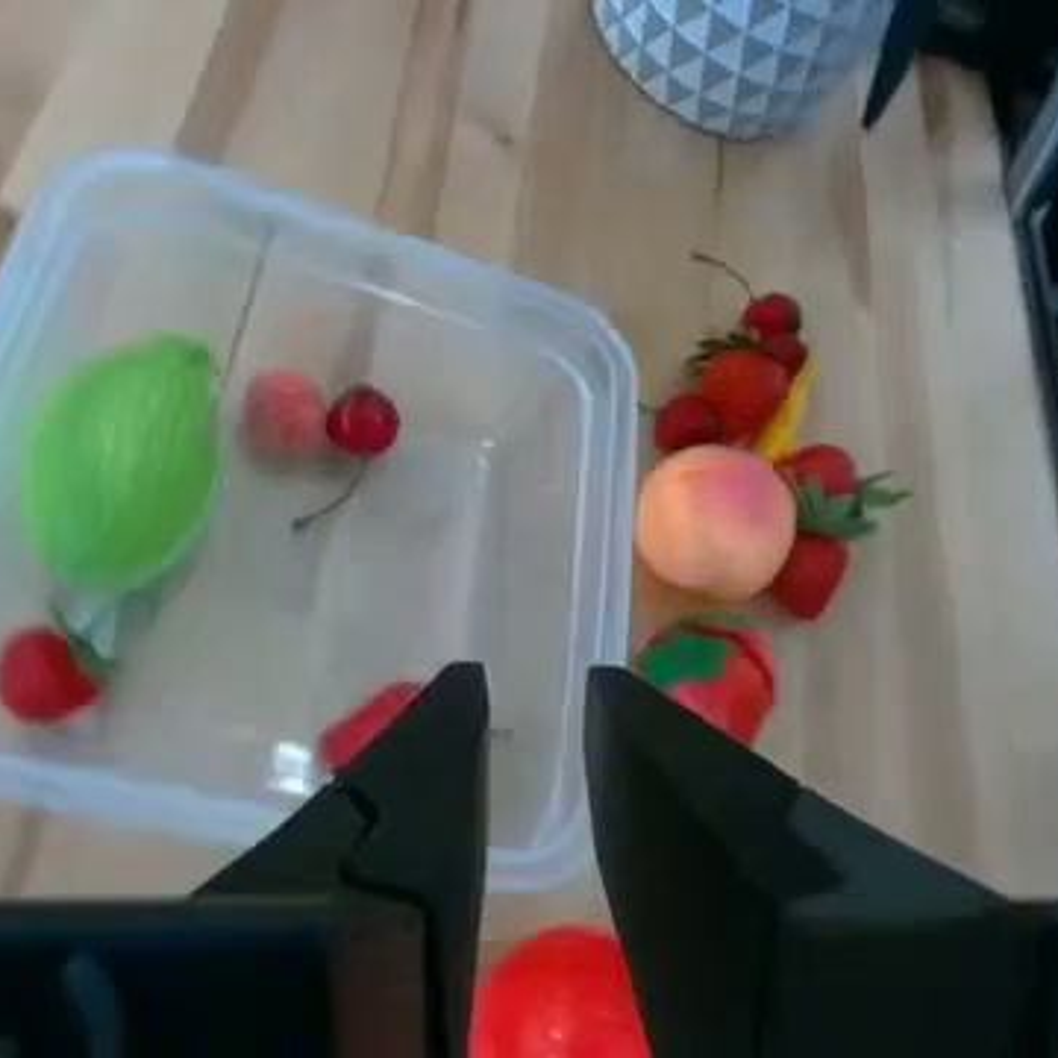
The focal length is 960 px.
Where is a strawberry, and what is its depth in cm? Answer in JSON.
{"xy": [689, 424], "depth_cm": 35.2}
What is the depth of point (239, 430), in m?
0.305
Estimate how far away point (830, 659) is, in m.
0.350
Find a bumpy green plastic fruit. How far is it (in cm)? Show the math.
Pixel: (121, 445)
Opposite edges: (27, 462), (216, 462)
Size in the image = 216 − 27 = 189 px
True size ≈ 4.7 cm
Depth = focal length × true size ÷ size in the image = 960 × 4.7 ÷ 189 = 23.9 cm
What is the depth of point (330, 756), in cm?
26.4
